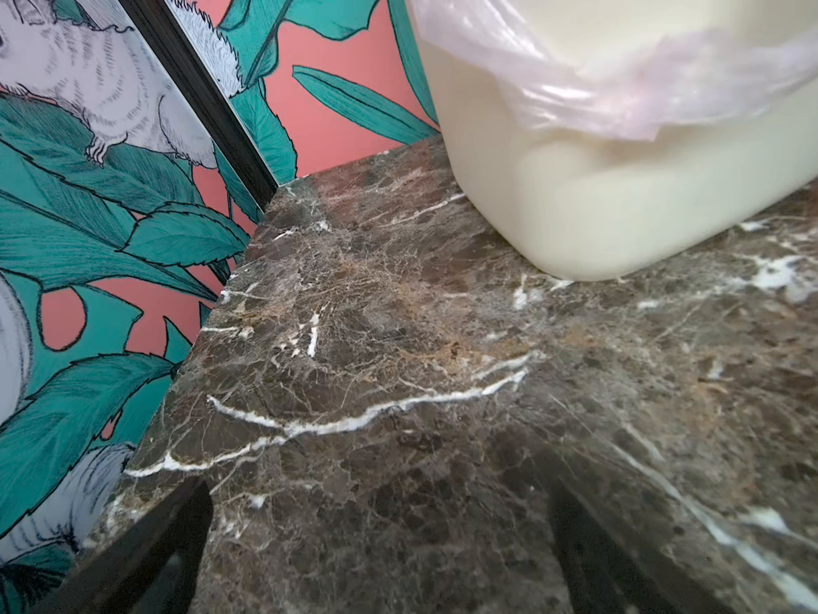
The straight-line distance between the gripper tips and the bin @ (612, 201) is 15.3 cm.
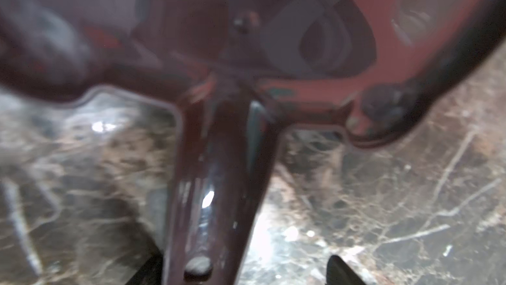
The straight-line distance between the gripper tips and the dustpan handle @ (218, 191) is 3.6 cm.
